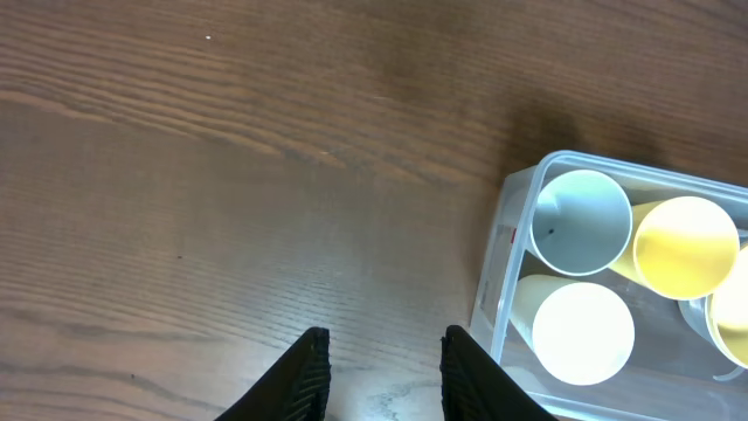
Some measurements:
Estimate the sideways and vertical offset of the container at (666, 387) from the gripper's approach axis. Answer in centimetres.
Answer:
right 29.1 and down 25.2
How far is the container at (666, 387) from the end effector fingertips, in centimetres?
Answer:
43.0
